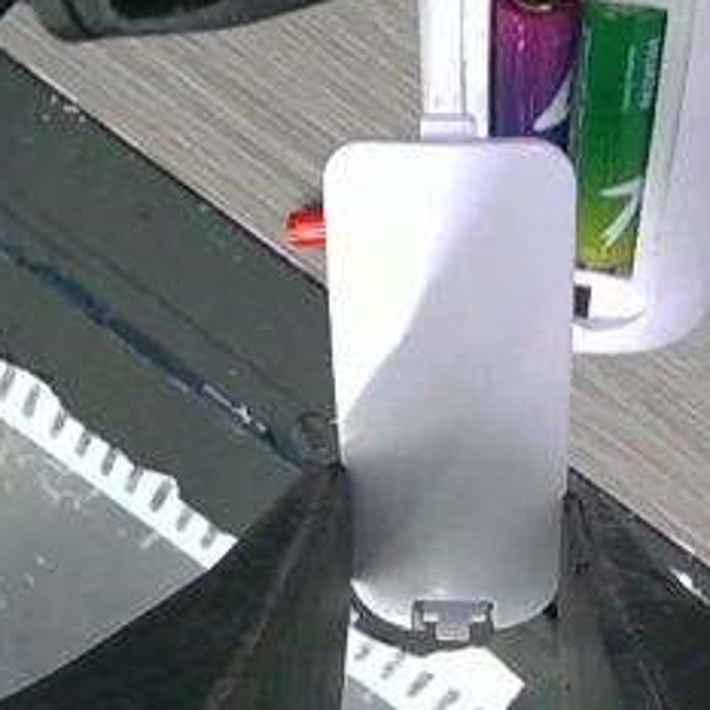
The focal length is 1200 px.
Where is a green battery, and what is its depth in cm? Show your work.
Location: (617, 126)
Edge pixels: (572, 133), (650, 143)
Size in pixels = √((650 - 572)² + (143 - 133)²) = 79 px
Real size ≈ 1.0 cm
Distance from the camera = focal length · real size / size in pixels = 1200 · 1.0 / 79 = 15.2 cm
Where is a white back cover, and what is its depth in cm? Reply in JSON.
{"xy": [452, 370], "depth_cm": 13.4}
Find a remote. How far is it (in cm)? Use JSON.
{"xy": [702, 202], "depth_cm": 16.1}
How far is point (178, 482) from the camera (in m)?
0.404
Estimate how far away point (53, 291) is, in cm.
38.3
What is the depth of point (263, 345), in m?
0.367
